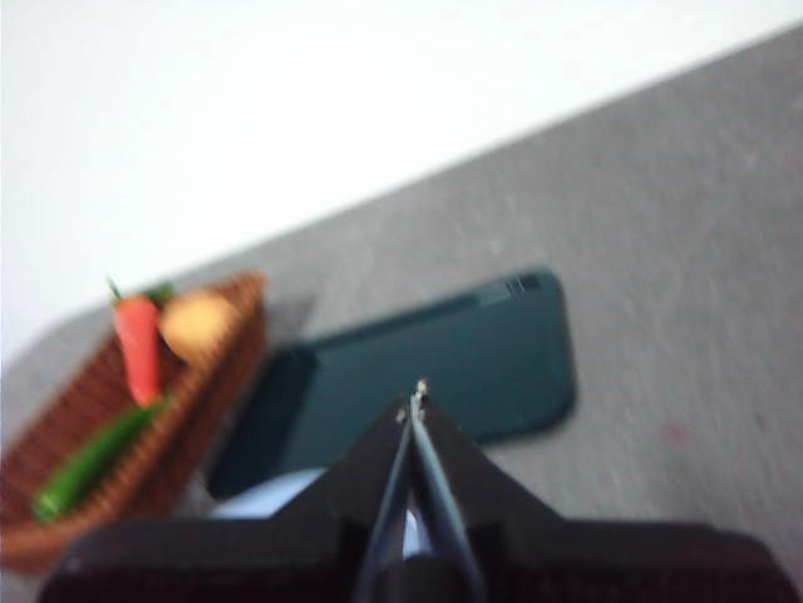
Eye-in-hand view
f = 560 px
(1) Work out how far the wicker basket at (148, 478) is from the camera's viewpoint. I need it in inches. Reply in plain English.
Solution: Relative to the camera, the wicker basket at (148, 478) sits at a depth of 14.7 inches.
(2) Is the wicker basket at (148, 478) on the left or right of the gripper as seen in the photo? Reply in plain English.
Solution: Aligning the TCP with the wicker basket at (148, 478) requires a shift to the left.
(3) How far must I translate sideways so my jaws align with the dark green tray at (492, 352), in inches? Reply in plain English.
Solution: The TCP must translate sideways to align with the dark green tray at (492, 352), by 2.2 inches to the right.
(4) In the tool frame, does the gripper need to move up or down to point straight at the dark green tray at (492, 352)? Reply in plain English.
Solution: In the end effector's frame, pointing straight at the dark green tray at (492, 352) requires the gripper to move down.
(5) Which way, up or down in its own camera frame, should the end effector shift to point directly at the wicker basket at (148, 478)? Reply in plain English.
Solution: Going by the hand-eye camera, the hand must shift toward the wicker basket at (148, 478) down.
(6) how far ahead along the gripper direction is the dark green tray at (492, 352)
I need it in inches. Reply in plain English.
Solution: Measured along the approach axis, the fingertips are short of the dark green tray at (492, 352) by 9.7 inches.
